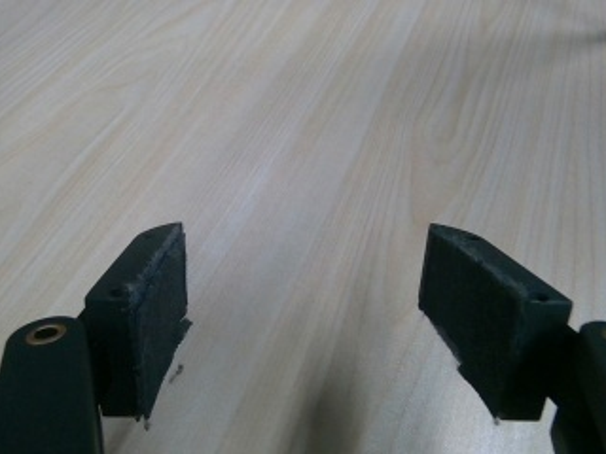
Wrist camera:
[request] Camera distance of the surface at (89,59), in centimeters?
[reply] 23.3 cm.
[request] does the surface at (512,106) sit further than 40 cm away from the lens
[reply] No.
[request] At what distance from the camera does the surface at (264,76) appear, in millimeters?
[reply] 225 mm.
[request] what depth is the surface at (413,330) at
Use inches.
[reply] 5.9 in.
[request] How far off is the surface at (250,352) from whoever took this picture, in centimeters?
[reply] 14.2 cm.
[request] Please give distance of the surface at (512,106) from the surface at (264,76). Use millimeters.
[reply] 128 mm.
